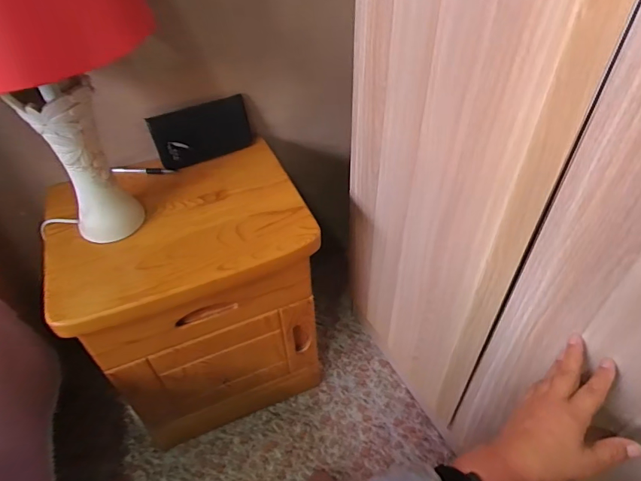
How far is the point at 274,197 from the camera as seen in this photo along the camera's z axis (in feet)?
2.590

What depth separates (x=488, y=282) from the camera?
1.991 ft

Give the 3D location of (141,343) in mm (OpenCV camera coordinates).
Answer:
(-281, 163, 714)

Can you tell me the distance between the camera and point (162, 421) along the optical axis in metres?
0.909

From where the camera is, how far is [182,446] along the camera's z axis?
37.42 inches

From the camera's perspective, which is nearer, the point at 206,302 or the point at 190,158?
the point at 206,302

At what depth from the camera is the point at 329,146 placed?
109.2cm

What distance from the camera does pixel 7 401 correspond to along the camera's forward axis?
734 millimetres

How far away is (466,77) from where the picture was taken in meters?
0.511

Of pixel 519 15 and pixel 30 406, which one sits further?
pixel 30 406

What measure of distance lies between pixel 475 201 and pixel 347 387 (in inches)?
24.25

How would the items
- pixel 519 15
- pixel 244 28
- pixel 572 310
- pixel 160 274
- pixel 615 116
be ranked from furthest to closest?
pixel 244 28 > pixel 160 274 > pixel 572 310 > pixel 519 15 > pixel 615 116

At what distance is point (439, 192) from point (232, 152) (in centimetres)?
42.4

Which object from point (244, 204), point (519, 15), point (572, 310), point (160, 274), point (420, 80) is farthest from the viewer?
point (244, 204)

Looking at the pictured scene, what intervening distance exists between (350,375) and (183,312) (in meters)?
0.494

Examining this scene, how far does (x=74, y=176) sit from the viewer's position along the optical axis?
638 millimetres

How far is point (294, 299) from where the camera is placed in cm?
80.7

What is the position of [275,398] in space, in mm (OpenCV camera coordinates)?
(-97, 344, 987)

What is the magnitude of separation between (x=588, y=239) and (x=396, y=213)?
34.1 cm

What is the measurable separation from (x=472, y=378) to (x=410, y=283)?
18.3 cm

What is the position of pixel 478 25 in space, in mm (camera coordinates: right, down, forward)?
(163, -222, 470)

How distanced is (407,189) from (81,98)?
0.464 meters

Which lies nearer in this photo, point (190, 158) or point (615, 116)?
point (615, 116)
